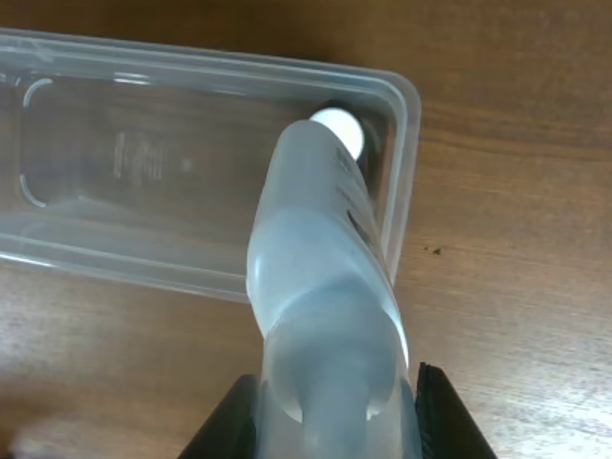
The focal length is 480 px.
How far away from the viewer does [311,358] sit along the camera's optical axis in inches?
3.27

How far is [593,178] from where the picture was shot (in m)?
0.33

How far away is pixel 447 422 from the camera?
70mm

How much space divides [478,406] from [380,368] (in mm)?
325

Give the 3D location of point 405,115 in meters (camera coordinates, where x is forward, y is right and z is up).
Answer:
(0.256, 0.053, 0.061)

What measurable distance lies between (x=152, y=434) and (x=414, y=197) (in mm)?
292

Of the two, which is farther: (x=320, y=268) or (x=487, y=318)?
(x=487, y=318)

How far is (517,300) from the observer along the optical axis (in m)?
0.35

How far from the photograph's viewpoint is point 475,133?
33.6 centimetres

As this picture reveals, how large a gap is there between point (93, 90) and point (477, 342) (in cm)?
35.0

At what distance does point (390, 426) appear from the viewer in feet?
0.25

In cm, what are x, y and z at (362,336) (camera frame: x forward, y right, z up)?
(8.5, 1.0, -1.9)

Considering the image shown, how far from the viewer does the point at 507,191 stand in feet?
1.11

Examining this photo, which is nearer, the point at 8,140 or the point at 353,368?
the point at 353,368

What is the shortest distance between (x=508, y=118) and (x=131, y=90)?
0.28 meters

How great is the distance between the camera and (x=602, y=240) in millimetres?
333

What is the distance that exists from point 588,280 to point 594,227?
0.126 feet

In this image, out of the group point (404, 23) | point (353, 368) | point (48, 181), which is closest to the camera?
point (353, 368)

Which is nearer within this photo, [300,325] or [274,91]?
[300,325]

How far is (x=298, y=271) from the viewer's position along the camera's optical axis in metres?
0.10

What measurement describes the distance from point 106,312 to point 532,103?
1.192 feet

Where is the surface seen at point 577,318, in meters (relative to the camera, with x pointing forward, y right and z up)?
(0.343, 0.195, -0.064)

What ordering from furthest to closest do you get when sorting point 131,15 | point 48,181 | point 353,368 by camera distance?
point 48,181 → point 131,15 → point 353,368
